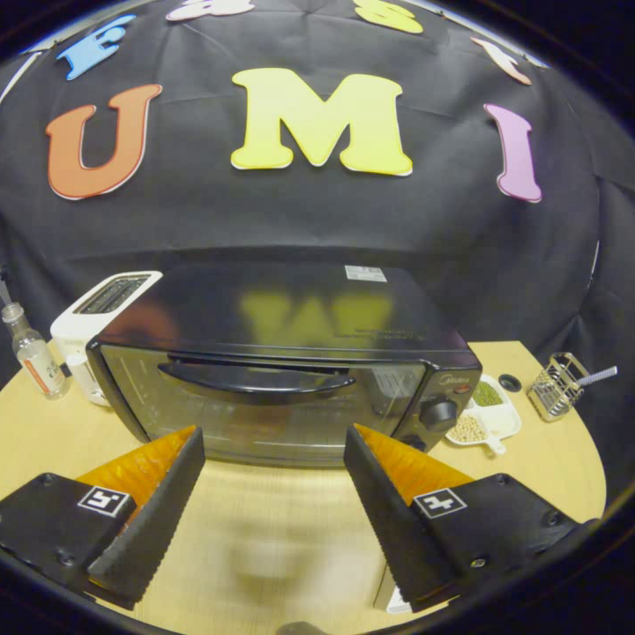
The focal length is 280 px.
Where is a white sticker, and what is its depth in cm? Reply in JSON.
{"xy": [367, 274], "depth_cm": 34.1}
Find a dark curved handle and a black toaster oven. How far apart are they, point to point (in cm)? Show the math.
Dark curved handle: pixel (242, 384), depth: about 17.8 cm
Black toaster oven: pixel (269, 351), depth: about 19.5 cm
Gap across the image: about 2.9 cm
Depth gap = 19.5 - 17.8 = 1.7 cm
Total distance = sqrt(gap across the image^2 + depth gap^2) = sqrt(2.9^2 + 1.7^2) = 3.4 cm
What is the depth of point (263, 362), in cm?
19.0
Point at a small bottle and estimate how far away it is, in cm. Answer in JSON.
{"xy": [42, 376], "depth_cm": 33.8}
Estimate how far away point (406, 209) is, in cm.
47.6
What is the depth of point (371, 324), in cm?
22.7
